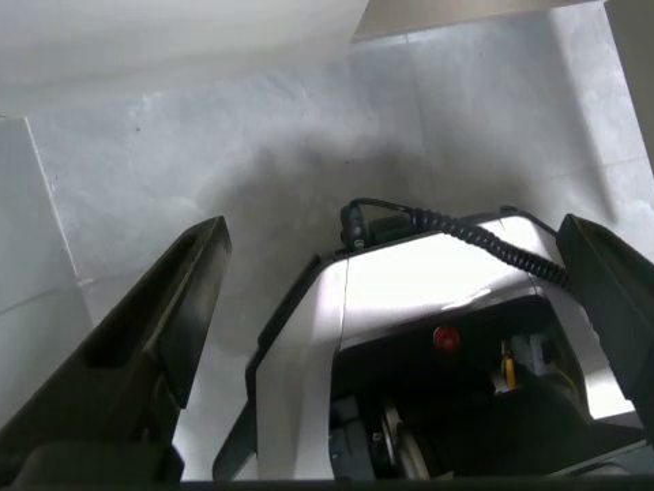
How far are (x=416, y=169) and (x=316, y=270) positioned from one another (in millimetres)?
298

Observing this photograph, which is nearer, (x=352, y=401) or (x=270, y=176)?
(x=352, y=401)

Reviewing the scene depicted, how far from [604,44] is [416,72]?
31.0cm

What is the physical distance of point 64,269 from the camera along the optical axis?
65.7 centimetres

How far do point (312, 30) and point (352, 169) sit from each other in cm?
28.0

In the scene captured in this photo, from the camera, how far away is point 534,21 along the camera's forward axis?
2.125 feet

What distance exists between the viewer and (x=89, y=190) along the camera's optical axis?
0.65 m

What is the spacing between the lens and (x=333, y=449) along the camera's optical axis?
1.603 ft

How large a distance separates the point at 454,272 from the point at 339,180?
271 mm

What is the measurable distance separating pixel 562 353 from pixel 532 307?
0.209 ft

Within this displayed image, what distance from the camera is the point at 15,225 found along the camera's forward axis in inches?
22.08

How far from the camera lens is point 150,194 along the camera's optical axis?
2.167ft

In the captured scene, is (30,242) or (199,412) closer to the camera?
(30,242)

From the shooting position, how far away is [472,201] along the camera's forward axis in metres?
0.72

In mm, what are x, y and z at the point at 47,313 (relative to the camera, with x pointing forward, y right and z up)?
(594, -355, -86)

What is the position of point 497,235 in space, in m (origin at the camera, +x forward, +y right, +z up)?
(0.467, 0.185, 0.011)

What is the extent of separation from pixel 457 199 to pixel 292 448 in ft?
1.47

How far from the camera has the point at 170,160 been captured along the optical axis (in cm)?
65.2

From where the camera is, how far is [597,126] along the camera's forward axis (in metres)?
0.70

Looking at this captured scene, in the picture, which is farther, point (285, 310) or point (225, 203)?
point (225, 203)

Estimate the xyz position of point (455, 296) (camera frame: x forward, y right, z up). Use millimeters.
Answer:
(483, 144, -56)
